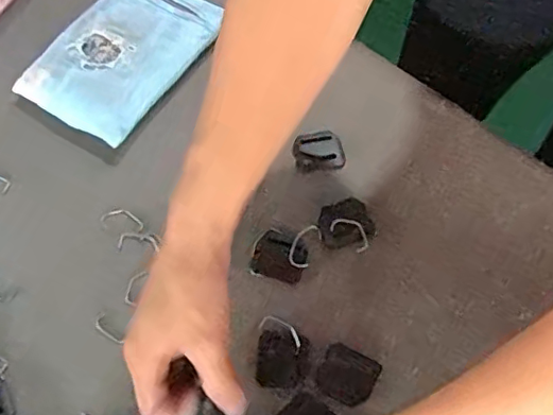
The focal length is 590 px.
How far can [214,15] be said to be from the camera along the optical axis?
1.723ft

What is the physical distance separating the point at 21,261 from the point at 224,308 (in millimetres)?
208

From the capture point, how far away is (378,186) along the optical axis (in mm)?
461

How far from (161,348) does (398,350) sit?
0.166m

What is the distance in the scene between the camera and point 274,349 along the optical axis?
0.404m

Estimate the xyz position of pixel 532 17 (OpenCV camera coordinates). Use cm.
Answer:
(22.5, -16.6, 51.6)

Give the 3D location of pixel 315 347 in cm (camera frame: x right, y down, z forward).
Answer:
(2.8, 9.8, 40.7)

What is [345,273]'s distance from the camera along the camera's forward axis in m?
0.428

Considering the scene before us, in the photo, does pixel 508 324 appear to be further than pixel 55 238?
No

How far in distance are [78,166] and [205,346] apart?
0.232 metres

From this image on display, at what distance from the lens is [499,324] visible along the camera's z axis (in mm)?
407

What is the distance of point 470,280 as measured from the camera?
422mm

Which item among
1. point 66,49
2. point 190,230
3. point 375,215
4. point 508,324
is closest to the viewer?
point 190,230

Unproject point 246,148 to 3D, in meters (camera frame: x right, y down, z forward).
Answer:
(-0.016, -0.032, 0.318)

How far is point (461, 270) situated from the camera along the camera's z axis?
0.426 meters

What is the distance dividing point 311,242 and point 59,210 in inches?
7.88

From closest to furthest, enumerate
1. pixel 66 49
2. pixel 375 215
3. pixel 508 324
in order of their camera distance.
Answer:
pixel 508 324 → pixel 375 215 → pixel 66 49

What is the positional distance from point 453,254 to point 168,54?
0.938 ft

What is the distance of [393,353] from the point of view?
40.0 centimetres

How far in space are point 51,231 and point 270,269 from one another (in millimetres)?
174

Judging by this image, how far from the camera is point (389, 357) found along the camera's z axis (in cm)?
39.9

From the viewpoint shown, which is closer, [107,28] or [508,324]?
[508,324]

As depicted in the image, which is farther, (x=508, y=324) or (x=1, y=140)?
(x=1, y=140)
